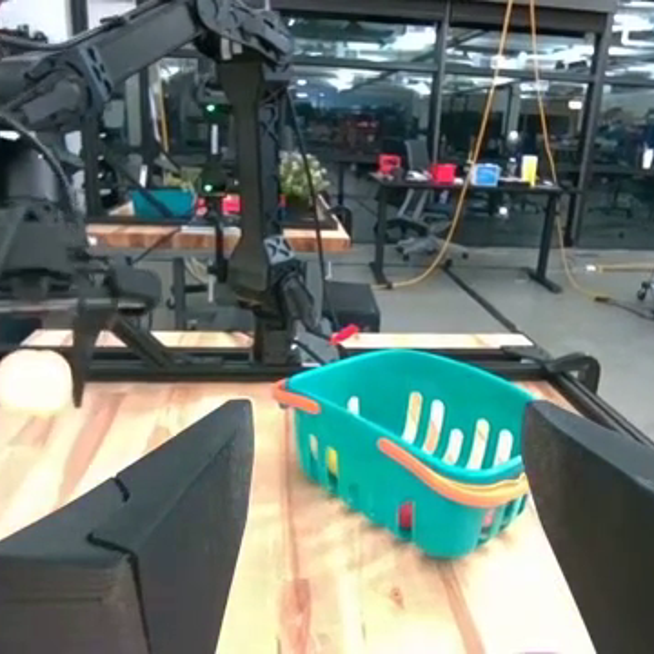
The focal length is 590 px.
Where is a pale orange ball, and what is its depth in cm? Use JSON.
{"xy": [33, 371], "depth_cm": 41.8}
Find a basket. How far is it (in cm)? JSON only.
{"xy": [433, 480], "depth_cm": 42.4}
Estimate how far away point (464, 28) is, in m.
4.507
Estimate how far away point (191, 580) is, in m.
0.072
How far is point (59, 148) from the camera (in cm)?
46.5
